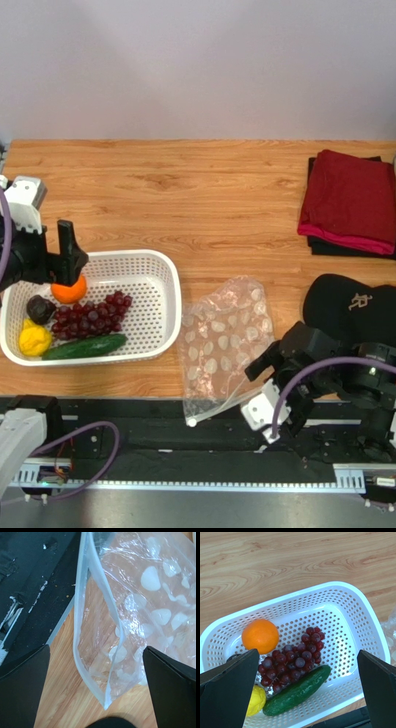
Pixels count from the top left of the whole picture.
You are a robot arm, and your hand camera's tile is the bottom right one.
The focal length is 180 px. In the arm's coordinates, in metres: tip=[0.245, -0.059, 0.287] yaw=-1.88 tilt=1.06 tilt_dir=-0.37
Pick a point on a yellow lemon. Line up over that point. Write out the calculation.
Yellow lemon: at (255, 699)
Where the gripper would land: (296, 660)
Offset right in the image ~ -0.078 m
Offset up in the image ~ -0.077 m
Image right, in the arm's axes = (cos(yaw), sin(yaw)) = (cos(-1.88), sin(-1.88)) = (-0.304, -0.953)
Image up, in the arm's axes = (-sin(yaw), cos(yaw)) = (0.953, -0.304)
Move = offset right * image right + offset up * image up = -0.078 * (-0.304, -0.953) + (-0.077) * (0.953, -0.304) = (-0.050, 0.098) m
New position = tip + move = (0.245, -0.059) + (-0.050, 0.098) = (0.195, 0.039) m
Length of the move = sqrt((-0.050)**2 + 0.098**2) = 0.110 m
Lined up to begin with (within 0.02 m)? 0.110 >= 0.02, so no
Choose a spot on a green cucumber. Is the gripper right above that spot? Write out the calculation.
Green cucumber: at (298, 691)
Where the gripper would land: (296, 660)
Offset right in the image ~ 0.005 m
Offset up in the image ~ -0.064 m
Image right, in the arm's axes = (cos(yaw), sin(yaw)) = (cos(-1.88), sin(-1.88)) = (-0.304, -0.953)
Image up, in the arm's axes = (-sin(yaw), cos(yaw)) = (0.953, -0.304)
Move = offset right * image right + offset up * image up = 0.005 * (-0.304, -0.953) + (-0.064) * (0.953, -0.304) = (-0.063, 0.015) m
New position = tip + move = (0.245, -0.059) + (-0.063, 0.015) = (0.182, -0.044) m
Length of the move = sqrt((-0.063)**2 + 0.015**2) = 0.065 m
Lined up (within 0.02 m)? 0.065 >= 0.02, so no
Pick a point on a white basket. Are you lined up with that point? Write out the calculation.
White basket: at (373, 642)
Where the gripper would land: (296, 660)
Offset right in the image ~ 0.167 m
Offset up in the image ~ 0.041 m
Image right, in the arm's axes = (cos(yaw), sin(yaw)) = (cos(-1.88), sin(-1.88)) = (-0.304, -0.953)
Image up, in the arm's axes = (-sin(yaw), cos(yaw)) = (0.953, -0.304)
Move = offset right * image right + offset up * image up = 0.167 * (-0.304, -0.953) + 0.041 * (0.953, -0.304) = (-0.012, -0.172) m
New position = tip + move = (0.245, -0.059) + (-0.012, -0.172) = (0.233, -0.231) m
Length of the move = sqrt((-0.012)**2 + (-0.172)**2) = 0.172 m
Lined up (within 0.02 m)? 0.172 >= 0.02, so no
